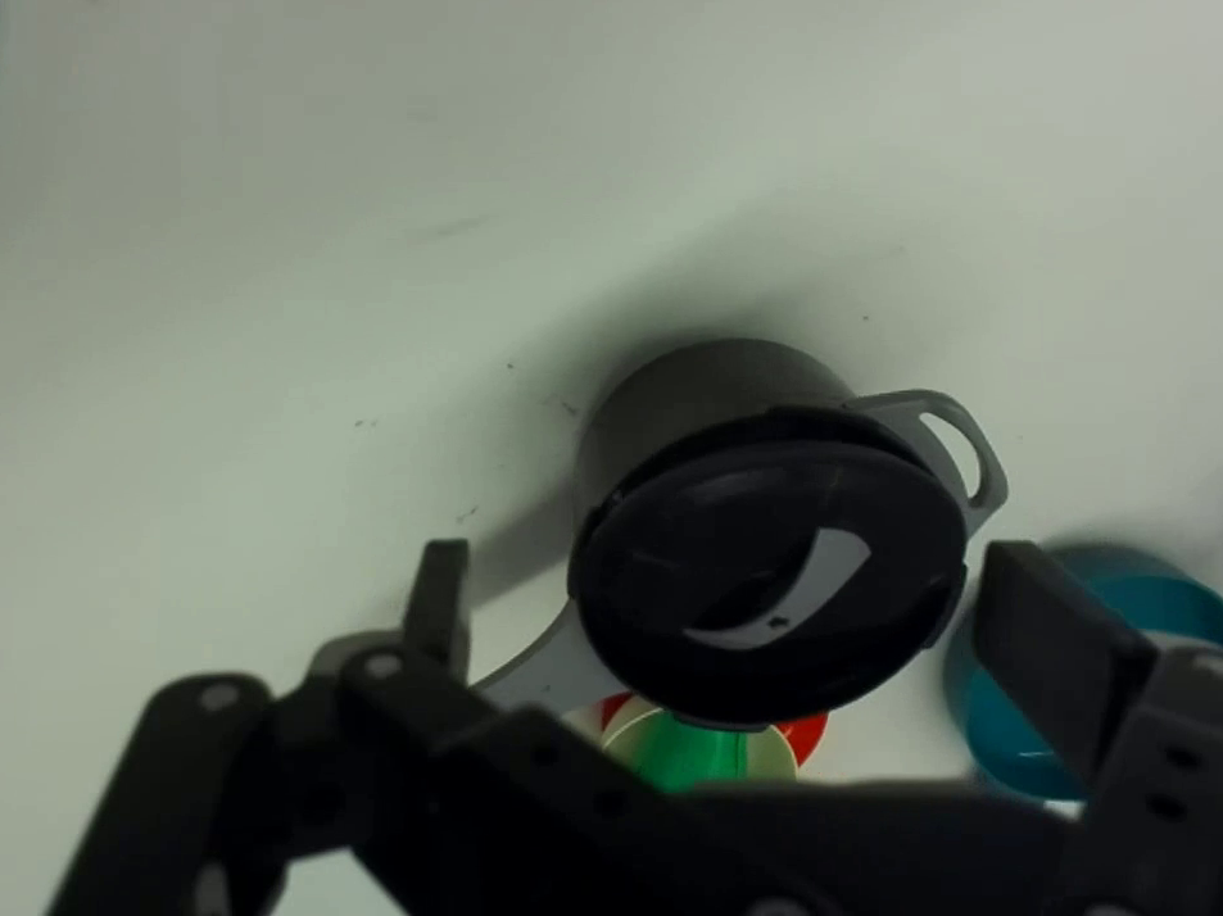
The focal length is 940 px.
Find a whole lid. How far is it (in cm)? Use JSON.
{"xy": [766, 567], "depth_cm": 27.3}
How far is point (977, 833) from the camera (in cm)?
9.0
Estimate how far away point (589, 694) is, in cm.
31.7
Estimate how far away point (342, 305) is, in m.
0.330
